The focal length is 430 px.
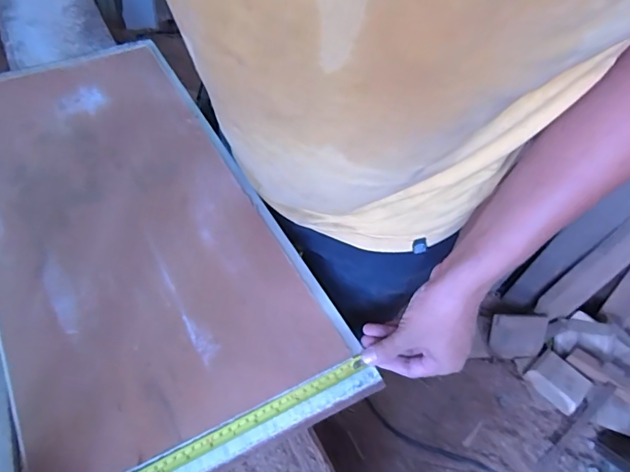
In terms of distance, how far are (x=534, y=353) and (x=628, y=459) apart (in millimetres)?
306

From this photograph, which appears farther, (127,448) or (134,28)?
(134,28)

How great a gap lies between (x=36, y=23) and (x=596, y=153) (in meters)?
0.95

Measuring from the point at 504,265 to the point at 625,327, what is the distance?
1.18 m

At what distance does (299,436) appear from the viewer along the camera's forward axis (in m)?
0.44

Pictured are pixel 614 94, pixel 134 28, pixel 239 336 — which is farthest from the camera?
pixel 134 28

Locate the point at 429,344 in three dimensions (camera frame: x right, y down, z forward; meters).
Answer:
(0.110, 0.109, 0.435)

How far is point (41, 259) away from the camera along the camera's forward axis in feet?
1.60

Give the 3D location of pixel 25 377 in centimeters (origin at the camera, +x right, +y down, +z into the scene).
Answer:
(-30.9, 15.1, 40.2)

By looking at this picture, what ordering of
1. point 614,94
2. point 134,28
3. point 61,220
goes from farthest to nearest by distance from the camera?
point 134,28
point 61,220
point 614,94

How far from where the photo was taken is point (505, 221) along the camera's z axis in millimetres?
405

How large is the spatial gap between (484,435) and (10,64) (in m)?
1.36

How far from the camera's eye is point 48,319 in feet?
1.46

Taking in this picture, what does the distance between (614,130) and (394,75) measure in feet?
0.72

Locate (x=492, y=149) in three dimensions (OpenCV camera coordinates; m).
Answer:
(0.136, -0.065, 0.370)

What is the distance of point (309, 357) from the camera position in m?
0.47

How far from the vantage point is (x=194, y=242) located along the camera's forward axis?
0.54 meters

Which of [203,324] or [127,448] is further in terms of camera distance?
[203,324]

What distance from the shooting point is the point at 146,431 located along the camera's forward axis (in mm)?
392

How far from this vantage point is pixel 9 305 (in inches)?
17.57

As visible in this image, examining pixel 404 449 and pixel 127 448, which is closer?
pixel 127 448

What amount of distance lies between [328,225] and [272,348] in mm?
156

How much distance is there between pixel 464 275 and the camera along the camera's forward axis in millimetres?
414
